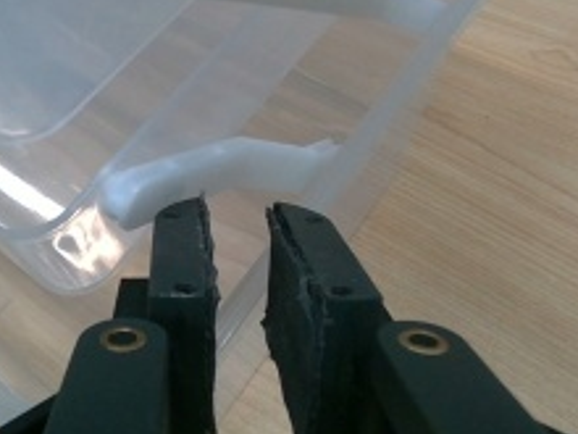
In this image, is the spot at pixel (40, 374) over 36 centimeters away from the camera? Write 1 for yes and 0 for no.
0
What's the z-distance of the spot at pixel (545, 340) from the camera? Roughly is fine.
22 centimeters
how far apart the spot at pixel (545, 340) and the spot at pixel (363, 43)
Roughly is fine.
15 centimeters
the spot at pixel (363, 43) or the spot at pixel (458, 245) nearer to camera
the spot at pixel (458, 245)
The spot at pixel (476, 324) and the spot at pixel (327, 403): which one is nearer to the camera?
the spot at pixel (327, 403)
